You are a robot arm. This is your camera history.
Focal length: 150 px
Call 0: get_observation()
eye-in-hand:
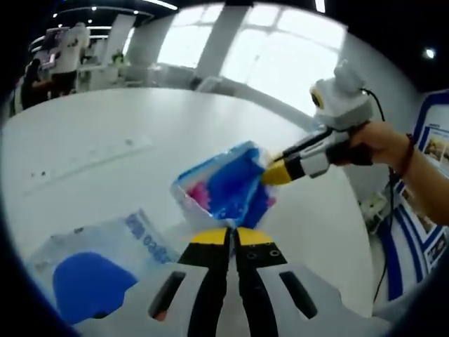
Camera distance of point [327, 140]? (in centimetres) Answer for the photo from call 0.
15.1 centimeters

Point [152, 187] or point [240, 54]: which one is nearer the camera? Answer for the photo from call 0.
point [152, 187]

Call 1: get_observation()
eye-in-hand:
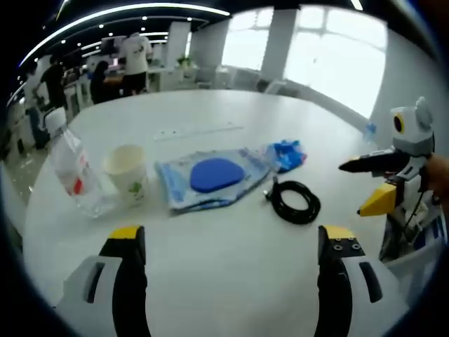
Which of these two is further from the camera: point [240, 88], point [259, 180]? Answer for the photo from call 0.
point [240, 88]

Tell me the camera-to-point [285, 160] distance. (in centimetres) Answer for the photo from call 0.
17.7 centimeters

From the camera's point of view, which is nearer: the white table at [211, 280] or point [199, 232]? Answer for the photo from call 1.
the white table at [211, 280]

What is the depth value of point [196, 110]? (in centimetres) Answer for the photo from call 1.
56.5 centimeters

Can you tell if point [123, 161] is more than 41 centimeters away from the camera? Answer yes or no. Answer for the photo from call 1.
no

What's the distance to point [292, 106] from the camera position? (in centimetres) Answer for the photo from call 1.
101.7 centimeters

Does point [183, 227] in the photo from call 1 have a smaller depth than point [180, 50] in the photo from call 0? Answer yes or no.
yes

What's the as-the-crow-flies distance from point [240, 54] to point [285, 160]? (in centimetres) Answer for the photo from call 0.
258.3 centimeters

